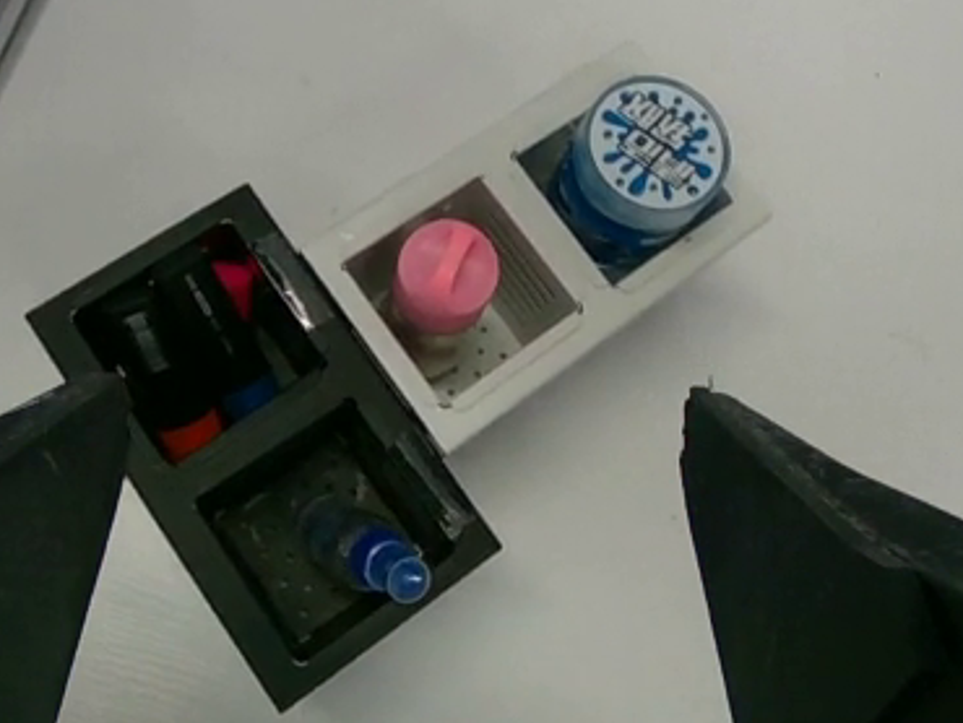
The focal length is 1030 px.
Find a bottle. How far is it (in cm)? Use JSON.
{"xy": [355, 547], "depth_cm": 40.8}
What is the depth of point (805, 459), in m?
0.111
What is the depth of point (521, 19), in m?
0.624
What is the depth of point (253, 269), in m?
0.441
